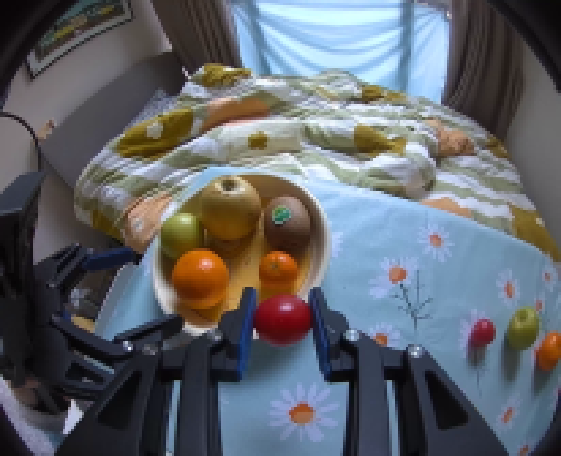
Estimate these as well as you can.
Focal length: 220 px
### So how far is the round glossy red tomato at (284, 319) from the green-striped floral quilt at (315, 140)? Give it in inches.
I get 24.4 inches.

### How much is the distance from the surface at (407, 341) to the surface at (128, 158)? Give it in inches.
Approximately 37.7 inches.

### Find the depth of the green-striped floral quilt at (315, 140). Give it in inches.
Approximately 23.8 inches.

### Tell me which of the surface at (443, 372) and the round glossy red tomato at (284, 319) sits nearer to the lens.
It looks like the surface at (443, 372) is nearer.

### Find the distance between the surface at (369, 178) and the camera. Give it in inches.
17.3 inches, roughly.

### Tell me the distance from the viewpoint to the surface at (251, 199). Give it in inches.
About 8.6 inches from the camera.

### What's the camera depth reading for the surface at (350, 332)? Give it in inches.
Depth: 2.9 inches.

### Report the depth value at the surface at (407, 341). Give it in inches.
6.6 inches, roughly.

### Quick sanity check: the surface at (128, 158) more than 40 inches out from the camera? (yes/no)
no

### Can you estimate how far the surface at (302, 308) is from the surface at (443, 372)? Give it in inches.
I'd say 2.8 inches.

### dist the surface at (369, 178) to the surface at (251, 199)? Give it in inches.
It's about 13.0 inches.

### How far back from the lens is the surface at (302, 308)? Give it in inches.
Approximately 4.0 inches.

